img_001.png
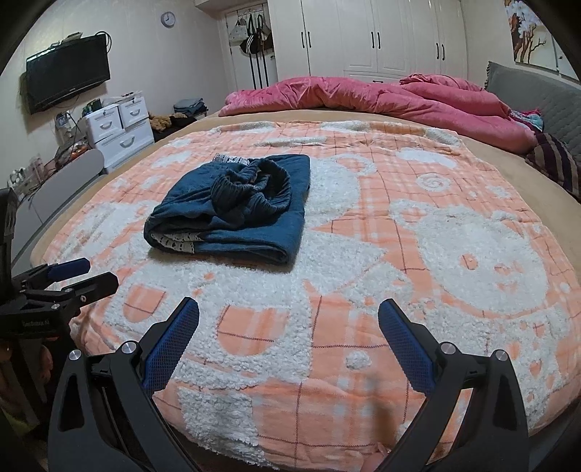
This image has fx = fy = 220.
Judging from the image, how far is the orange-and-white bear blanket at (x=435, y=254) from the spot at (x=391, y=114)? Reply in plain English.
The estimated distance from the spot at (x=391, y=114) to the orange-and-white bear blanket at (x=435, y=254) is 33.4 inches.

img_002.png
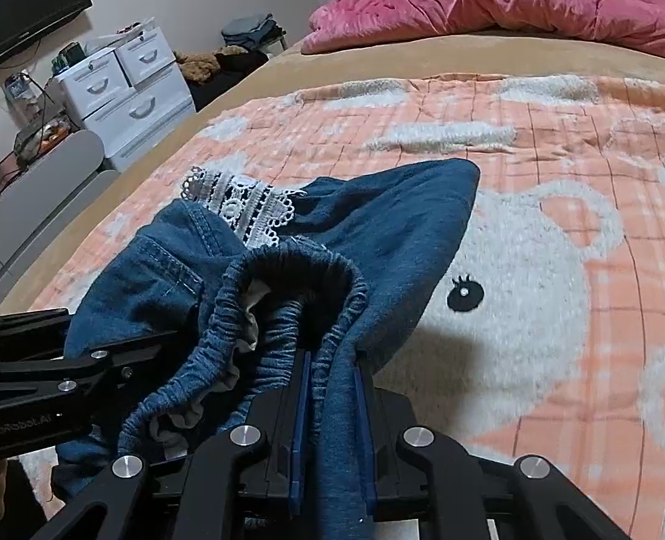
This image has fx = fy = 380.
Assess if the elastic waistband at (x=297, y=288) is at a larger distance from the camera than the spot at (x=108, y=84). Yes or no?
no

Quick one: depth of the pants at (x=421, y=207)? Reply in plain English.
The distance between the lens and the pants at (x=421, y=207) is 6.3 inches.

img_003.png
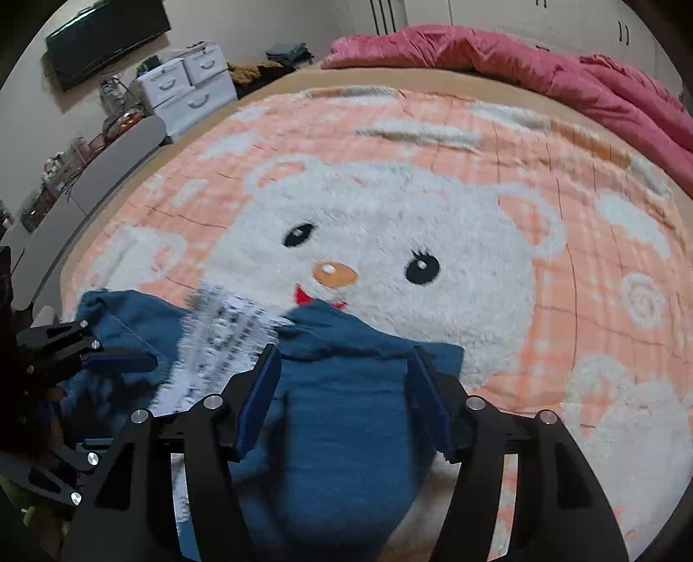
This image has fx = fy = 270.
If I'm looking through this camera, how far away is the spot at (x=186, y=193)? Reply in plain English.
The spot at (x=186, y=193) is at a depth of 13.2 inches.

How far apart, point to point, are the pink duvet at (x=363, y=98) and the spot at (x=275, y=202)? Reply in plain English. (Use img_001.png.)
As the crow flies, the pink duvet at (x=363, y=98) to the spot at (x=275, y=202) is 33.3 inches.

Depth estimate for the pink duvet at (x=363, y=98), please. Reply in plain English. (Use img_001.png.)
The camera is separated from the pink duvet at (x=363, y=98) by 31.2 inches.

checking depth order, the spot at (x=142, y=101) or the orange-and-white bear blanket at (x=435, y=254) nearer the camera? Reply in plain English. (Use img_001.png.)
Between the spot at (x=142, y=101) and the orange-and-white bear blanket at (x=435, y=254), the one closer to the camera is the orange-and-white bear blanket at (x=435, y=254).

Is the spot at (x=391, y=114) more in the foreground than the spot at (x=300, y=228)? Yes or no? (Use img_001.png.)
no

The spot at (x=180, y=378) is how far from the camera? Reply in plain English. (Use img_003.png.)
Seen from the camera, the spot at (x=180, y=378) lies at a depth of 5.9 inches.

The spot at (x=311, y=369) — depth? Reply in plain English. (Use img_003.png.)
The distance from the camera to the spot at (x=311, y=369) is 5.7 inches.

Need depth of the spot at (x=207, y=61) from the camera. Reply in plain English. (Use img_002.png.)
The spot at (x=207, y=61) sits 61.7 inches from the camera.

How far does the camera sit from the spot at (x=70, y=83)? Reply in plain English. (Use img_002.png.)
The z-distance from the camera to the spot at (x=70, y=83) is 42.2 inches.

